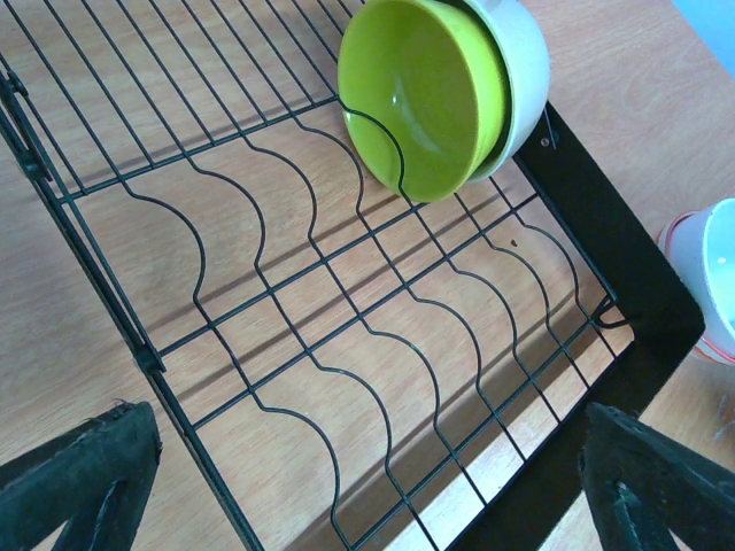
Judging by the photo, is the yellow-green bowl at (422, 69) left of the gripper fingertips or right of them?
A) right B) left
A

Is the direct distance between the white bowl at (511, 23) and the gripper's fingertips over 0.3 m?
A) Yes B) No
B

